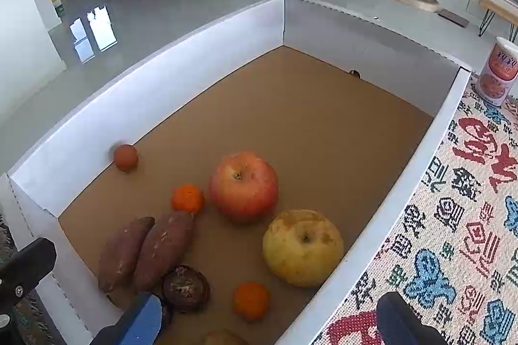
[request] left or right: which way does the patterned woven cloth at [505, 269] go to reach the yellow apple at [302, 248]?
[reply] left
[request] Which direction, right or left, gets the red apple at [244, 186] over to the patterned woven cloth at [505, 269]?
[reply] right
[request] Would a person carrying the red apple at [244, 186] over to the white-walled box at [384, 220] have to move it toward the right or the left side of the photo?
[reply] right
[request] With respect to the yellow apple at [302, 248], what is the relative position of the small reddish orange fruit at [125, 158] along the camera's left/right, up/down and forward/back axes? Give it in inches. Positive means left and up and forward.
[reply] 7.2, 3.4, 3.3
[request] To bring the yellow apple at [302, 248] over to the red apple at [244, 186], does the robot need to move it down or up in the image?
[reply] up
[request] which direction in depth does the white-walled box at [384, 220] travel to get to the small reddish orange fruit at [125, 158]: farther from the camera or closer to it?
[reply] farther
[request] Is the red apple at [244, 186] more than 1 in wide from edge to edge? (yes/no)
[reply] Yes.
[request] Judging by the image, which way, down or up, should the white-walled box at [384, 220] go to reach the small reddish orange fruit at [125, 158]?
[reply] up
